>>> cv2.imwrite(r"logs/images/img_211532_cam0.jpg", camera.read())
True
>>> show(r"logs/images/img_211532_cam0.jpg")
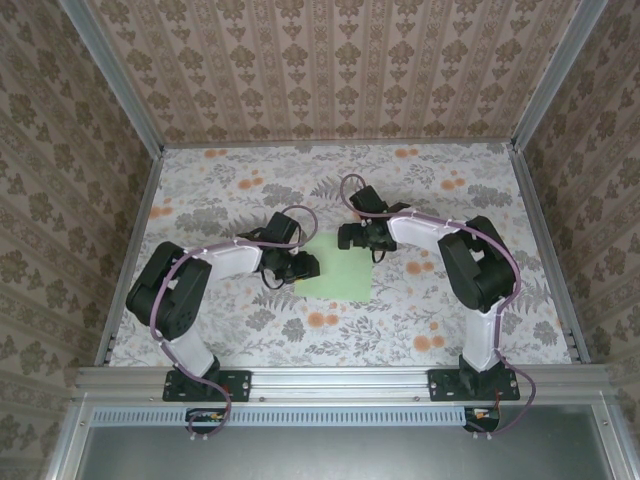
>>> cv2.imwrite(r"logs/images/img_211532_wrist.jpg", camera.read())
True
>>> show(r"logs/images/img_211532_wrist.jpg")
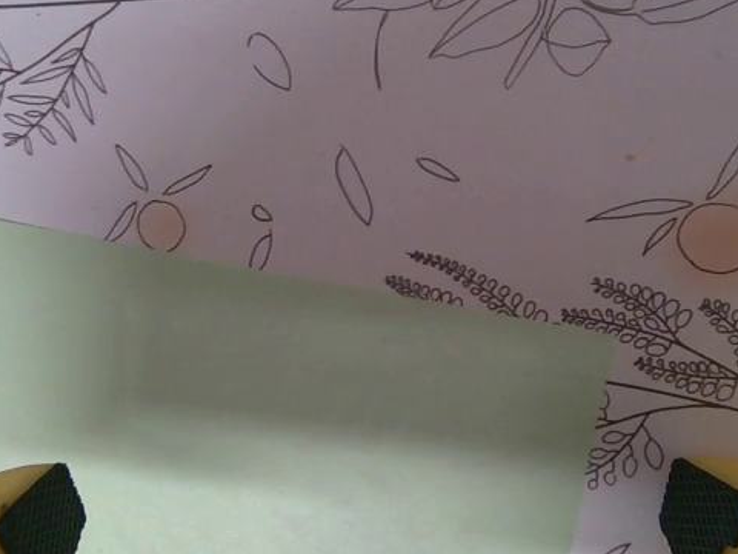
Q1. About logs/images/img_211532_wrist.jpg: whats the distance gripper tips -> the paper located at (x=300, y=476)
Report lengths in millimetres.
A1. 17 mm

